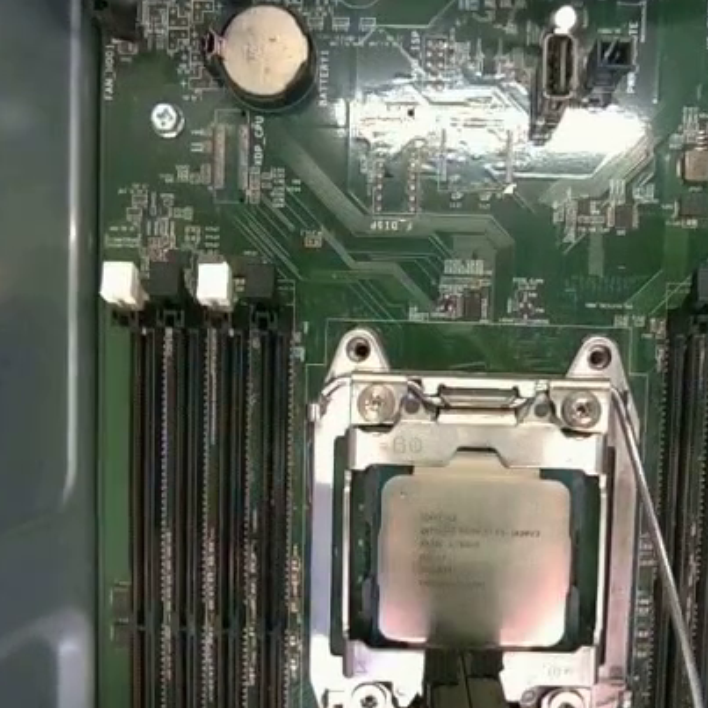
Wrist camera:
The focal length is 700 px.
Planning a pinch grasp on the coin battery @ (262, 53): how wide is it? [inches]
0.9in
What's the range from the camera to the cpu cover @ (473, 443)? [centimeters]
15.7cm
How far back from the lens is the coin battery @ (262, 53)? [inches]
6.1in
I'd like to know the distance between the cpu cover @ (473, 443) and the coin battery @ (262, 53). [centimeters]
9.9cm
